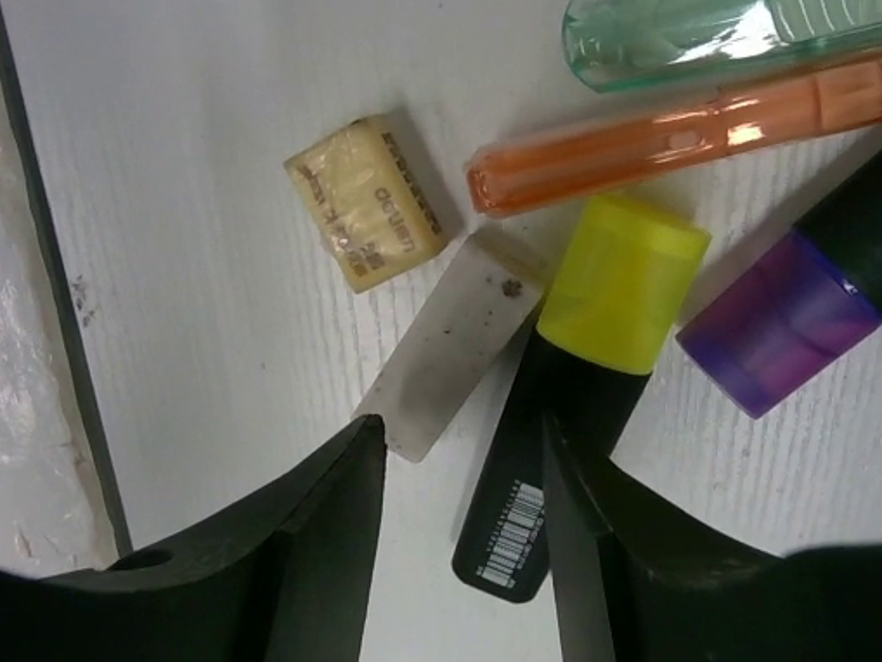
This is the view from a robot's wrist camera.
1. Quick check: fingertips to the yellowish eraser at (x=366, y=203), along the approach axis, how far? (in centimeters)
About 3.3 centimeters.
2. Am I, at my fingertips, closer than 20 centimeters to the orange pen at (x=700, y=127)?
Yes.
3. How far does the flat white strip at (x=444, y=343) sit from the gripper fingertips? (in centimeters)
About 1.9 centimeters.
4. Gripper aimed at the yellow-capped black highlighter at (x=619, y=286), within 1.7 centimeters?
No.
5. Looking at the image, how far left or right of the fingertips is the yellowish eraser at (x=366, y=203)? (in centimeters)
Left 2.0 centimeters.
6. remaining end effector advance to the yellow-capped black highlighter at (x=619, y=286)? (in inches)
About 0.6 inches.
